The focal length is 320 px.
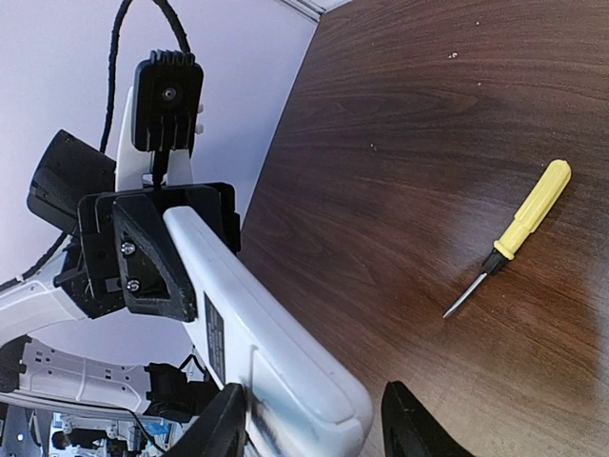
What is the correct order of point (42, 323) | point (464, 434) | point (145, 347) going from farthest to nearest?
point (145, 347) → point (42, 323) → point (464, 434)

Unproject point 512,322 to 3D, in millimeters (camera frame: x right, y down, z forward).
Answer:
(146, 69, 193)

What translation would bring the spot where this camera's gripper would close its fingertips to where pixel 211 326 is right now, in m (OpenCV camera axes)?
(-0.036, -0.020, 0.013)

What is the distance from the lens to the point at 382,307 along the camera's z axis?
29.6 cm

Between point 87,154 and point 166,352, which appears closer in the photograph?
point 87,154

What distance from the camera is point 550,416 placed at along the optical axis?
0.147 meters

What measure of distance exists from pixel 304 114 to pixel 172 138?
381 mm

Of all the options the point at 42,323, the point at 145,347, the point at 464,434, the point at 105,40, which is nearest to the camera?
the point at 464,434

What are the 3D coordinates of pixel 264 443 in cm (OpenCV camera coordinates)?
(-1.4, 6.7, 8.4)

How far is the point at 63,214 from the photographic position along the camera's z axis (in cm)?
20.1

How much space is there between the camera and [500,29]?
242 millimetres

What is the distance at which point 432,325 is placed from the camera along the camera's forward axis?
0.247m

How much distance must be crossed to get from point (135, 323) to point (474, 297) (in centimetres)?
61.7

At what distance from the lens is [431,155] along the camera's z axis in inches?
11.41

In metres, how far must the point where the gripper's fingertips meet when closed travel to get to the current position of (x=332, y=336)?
0.256

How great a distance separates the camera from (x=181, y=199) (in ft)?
0.552

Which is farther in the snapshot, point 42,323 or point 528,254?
point 42,323

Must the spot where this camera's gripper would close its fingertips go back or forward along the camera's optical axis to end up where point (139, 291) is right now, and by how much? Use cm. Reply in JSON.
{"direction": "forward", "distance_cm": 6.3}

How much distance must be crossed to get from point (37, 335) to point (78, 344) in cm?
9.2

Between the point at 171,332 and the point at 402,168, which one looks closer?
the point at 402,168

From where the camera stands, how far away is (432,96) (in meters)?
0.302

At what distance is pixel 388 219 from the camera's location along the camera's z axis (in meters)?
0.317

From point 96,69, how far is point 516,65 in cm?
61.4

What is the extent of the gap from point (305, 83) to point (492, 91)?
1.203ft

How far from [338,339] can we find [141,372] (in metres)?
0.313

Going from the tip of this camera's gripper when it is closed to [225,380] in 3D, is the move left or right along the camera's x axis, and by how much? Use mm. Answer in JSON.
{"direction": "left", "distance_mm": 31}

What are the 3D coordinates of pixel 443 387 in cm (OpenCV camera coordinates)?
(10.7, 12.8, 22.1)
